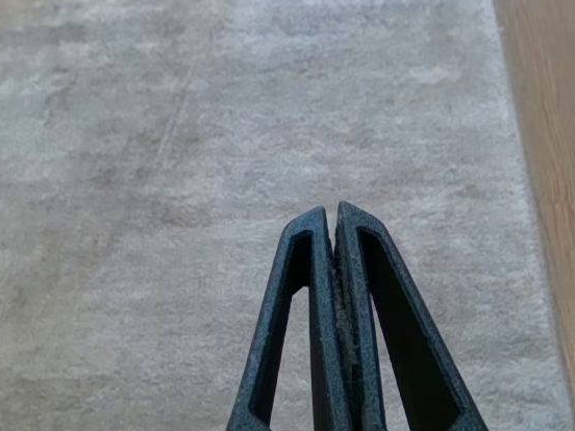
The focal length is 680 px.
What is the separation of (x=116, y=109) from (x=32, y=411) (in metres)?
0.418

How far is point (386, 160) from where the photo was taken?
0.868m

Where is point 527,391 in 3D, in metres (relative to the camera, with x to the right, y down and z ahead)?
(0.250, 0.185, 0.700)

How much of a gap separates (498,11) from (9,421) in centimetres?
84.1

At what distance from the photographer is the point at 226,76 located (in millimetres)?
954

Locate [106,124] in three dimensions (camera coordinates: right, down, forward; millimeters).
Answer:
(-243, -121, 920)

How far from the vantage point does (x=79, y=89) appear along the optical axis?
955mm

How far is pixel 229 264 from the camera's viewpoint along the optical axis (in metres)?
0.801

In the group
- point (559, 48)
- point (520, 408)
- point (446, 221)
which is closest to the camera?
point (520, 408)

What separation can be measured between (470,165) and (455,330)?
0.226 meters

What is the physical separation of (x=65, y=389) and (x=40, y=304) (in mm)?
113

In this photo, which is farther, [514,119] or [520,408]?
[514,119]

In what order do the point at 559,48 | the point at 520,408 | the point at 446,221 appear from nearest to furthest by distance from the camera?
the point at 520,408, the point at 446,221, the point at 559,48

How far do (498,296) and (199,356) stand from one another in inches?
13.46

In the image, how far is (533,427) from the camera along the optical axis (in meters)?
0.675

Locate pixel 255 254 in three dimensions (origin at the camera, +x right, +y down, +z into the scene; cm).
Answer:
(-3.8, 4.8, 80.4)

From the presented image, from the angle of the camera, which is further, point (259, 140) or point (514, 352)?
point (259, 140)

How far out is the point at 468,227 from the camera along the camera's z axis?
0.812 meters

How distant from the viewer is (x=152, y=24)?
1.014 meters

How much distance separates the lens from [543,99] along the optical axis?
91.7 centimetres

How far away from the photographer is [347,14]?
100.7cm

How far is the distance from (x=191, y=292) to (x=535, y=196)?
433mm

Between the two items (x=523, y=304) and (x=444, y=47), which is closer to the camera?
(x=523, y=304)
